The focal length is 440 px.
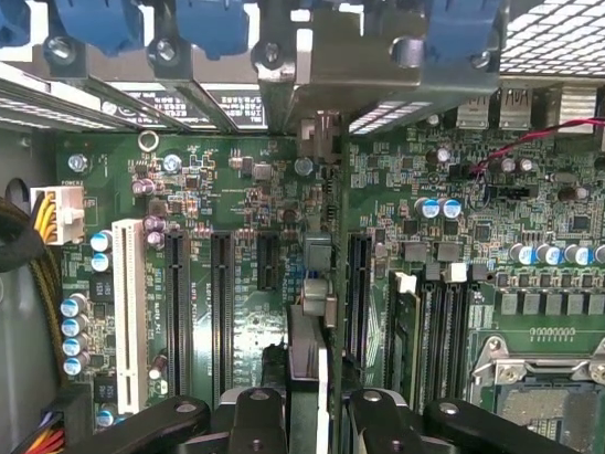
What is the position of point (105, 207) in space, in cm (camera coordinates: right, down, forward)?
(-8.9, -0.9, 19.2)

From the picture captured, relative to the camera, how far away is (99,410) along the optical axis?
0.650ft

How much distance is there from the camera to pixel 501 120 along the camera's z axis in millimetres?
182

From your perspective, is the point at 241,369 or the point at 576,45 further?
the point at 241,369

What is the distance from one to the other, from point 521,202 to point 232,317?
0.144 m

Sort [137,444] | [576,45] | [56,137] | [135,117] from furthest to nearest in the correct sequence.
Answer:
[56,137] > [135,117] > [576,45] > [137,444]

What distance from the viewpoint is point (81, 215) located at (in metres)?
0.186

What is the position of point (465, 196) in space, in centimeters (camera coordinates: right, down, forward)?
(7.4, -1.4, 20.1)

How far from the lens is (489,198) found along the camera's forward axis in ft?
0.659

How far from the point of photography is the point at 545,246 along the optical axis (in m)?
0.203

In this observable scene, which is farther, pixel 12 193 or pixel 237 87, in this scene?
pixel 12 193

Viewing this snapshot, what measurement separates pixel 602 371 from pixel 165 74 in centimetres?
23.6

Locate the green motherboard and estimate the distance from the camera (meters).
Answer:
(232, 180), 0.195 meters

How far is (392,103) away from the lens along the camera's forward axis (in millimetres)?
105

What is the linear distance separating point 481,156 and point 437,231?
0.128ft

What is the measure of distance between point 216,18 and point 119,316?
15.2cm

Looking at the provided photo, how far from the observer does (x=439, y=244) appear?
0.201 meters

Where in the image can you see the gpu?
(306, 340)

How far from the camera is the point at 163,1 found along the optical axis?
7.8 cm
